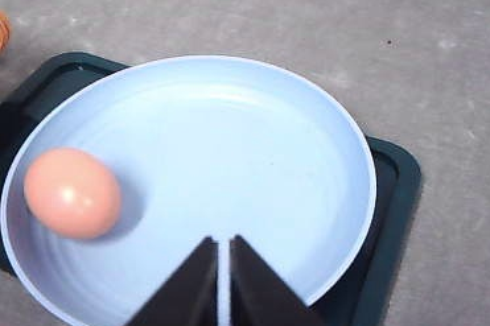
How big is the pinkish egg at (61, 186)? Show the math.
Real size ≈ 5.3 cm
Endpoints: (30, 165), (116, 222)
Size in the image = √((116 - 30)² + (222 - 165)²) = 103 px
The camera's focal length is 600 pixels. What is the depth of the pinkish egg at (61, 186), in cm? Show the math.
Distance from the camera = focal length × real size / size in the image = 600 × 5.3 / 103 = 30.9 cm
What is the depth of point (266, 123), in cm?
37.5
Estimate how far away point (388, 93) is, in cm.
41.1
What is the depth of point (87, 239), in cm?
32.1
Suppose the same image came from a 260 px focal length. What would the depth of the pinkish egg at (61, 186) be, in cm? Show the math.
Distance from the camera = focal length × real size / size in the image = 260 × 5.3 / 103 = 13.4 cm
